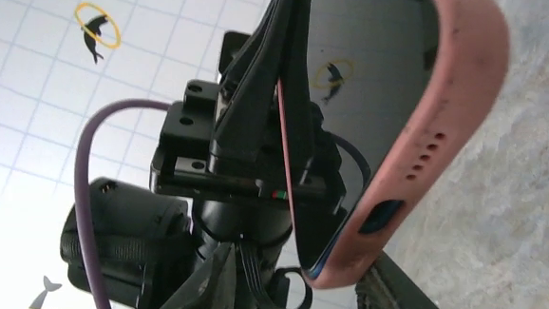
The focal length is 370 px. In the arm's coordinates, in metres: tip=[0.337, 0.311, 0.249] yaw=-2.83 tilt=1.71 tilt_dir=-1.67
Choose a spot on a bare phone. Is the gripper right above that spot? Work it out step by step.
Bare phone: at (409, 44)
Going straight down, the gripper lands at: (304, 263)
Offset right in the image ≈ 0.051 m
Offset up in the image ≈ -0.035 m (measured in the arm's xy plane; from this camera angle, the point appears above the landing spot)
Image right, in the arm's axes = (cos(yaw), sin(yaw)) = (cos(-2.83), sin(-2.83)) = (-0.952, -0.307)
Image up, in the arm's axes = (-sin(yaw), cos(yaw)) = (0.307, -0.952)
Move = offset right × image right + offset up × image up = 0.051 × (-0.952, -0.307) + (-0.035) × (0.307, -0.952) = (-0.059, 0.018) m
New position = tip + move = (0.337, 0.311) + (-0.059, 0.018) = (0.278, 0.329) m
Length of the move = √((-0.059)² + 0.018²) = 0.062 m
Lined up (within 0.02 m)? 0.062 ≥ 0.02, so no
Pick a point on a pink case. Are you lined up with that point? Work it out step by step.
Pink case: at (470, 67)
Going straight down, the gripper lands at: (304, 263)
Offset right in the image ≈ 0.048 m
Offset up in the image ≈ -0.044 m (measured in the arm's xy plane; from this camera angle, the point appears above the landing spot)
Image right, in the arm's axes = (cos(yaw), sin(yaw)) = (cos(-2.83), sin(-2.83)) = (-0.952, -0.307)
Image up, in the arm's axes = (-sin(yaw), cos(yaw)) = (0.307, -0.952)
Move = offset right × image right + offset up × image up = 0.048 × (-0.952, -0.307) + (-0.044) × (0.307, -0.952) = (-0.059, 0.027) m
New position = tip + move = (0.337, 0.311) + (-0.059, 0.027) = (0.278, 0.338) m
Length of the move = √((-0.059)² + 0.027²) = 0.065 m
Lined up (within 0.02 m)? 0.065 ≥ 0.02, so no
